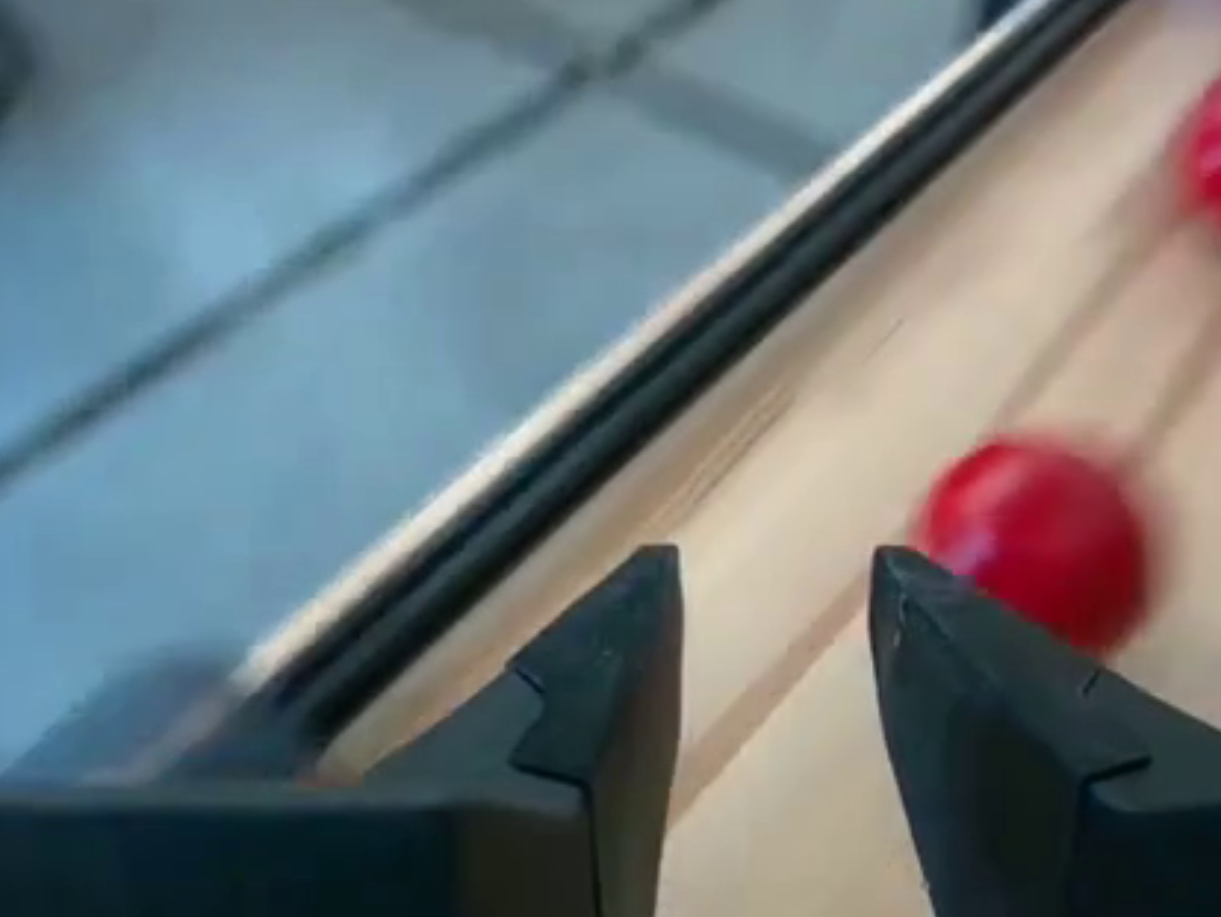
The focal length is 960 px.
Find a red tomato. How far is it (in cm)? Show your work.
Location: (1030, 526)
Opposite edges: (947, 471), (1145, 588)
Apparent size = √((1145 - 947)² + (588 - 471)²) = 230 px
True size ≈ 5.8 cm
Depth = focal length × true size / apparent size = 960 × 5.8 / 230 = 24.2 cm
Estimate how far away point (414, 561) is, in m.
0.296
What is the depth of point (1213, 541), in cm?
29.4
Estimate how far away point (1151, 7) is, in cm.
47.5
